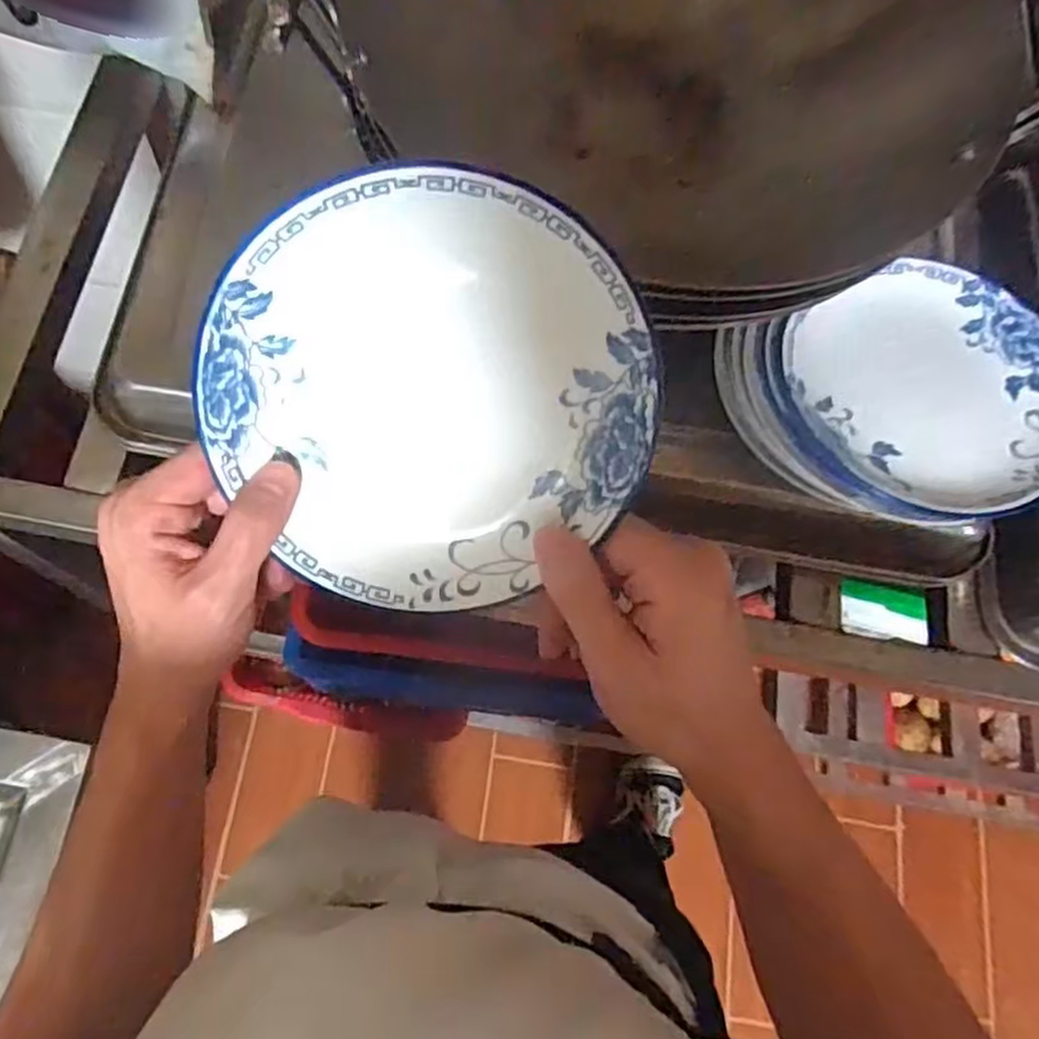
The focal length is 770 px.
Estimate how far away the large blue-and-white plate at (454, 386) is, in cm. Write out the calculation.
Endpoints: (192, 386), (661, 386)
Real size ≈ 17.4 cm
Size in pixels = 661 - 192 = 469 px
Depth = focal length × real size / size in pixels = 770 × 17.4 / 469 = 28.6 cm
